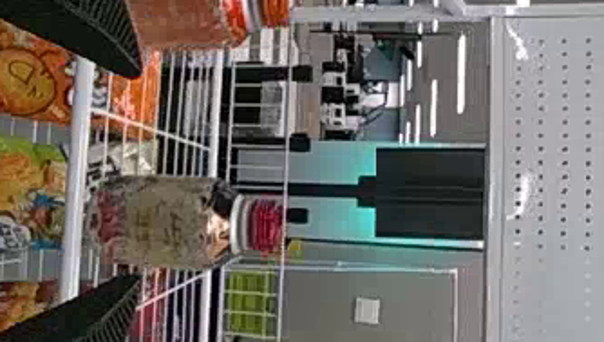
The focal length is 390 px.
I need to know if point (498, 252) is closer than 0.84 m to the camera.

Yes.

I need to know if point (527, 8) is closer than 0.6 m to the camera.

Yes.

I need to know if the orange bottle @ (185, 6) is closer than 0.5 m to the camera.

Yes.

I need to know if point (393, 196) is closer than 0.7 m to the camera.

No.

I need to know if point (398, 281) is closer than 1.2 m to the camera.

No.

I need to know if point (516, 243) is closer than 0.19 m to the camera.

No.

